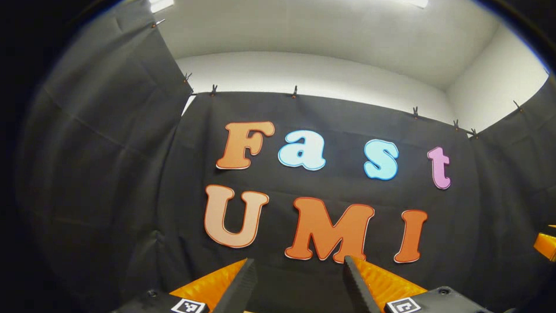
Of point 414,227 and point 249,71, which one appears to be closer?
point 414,227

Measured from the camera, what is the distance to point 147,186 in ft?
2.40

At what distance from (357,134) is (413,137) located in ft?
1.16

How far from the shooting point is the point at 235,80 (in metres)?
2.38

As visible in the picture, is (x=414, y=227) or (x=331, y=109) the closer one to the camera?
(x=414, y=227)

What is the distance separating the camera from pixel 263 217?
74.5 cm

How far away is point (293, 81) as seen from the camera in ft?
7.31

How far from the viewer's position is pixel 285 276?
621 mm

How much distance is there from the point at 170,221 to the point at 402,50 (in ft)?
9.82

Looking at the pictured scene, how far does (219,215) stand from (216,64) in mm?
2737

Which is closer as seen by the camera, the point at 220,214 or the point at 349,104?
the point at 220,214

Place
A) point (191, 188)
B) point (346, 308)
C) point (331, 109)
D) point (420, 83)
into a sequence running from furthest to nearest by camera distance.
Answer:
point (420, 83) > point (331, 109) > point (191, 188) > point (346, 308)

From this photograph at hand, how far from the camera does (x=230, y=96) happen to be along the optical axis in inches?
48.93

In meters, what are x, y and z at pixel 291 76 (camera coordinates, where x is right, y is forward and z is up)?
(0.152, 2.253, 1.191)

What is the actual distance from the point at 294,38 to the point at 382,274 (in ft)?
9.52

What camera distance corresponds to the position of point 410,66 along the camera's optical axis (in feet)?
6.15

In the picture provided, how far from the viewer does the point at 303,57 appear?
231.8 cm

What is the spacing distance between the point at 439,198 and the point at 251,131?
3.510 feet

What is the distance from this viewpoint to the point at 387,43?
1.65m

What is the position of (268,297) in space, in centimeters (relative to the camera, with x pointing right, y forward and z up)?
(-6.2, 58.8, -68.2)

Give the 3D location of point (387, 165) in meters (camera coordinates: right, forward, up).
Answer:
(0.521, 0.779, -0.041)

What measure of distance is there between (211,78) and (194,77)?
14.19 inches

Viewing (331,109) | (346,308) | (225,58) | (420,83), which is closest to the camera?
(346,308)
